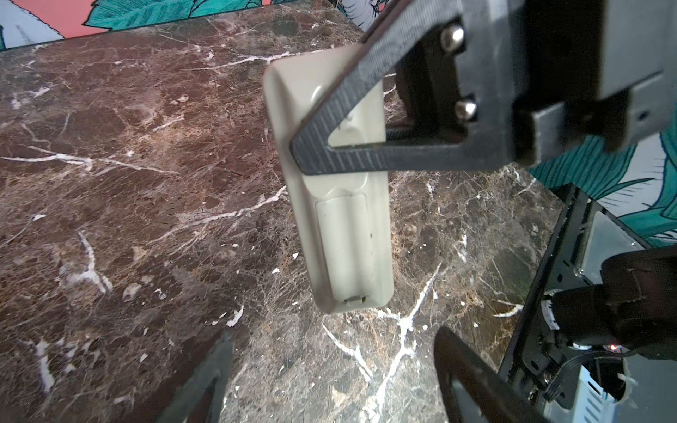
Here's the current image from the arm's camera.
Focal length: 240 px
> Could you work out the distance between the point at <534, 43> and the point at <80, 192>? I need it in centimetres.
Approx. 38.7 cm
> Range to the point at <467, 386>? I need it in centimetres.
Approx. 7.2 cm
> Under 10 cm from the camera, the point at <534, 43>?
Yep
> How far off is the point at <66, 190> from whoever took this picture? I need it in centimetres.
Approx. 25.8 cm
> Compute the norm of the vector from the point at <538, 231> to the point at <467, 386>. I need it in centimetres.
Approx. 46.0 cm
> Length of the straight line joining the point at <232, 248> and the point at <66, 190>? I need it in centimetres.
Approx. 18.7 cm
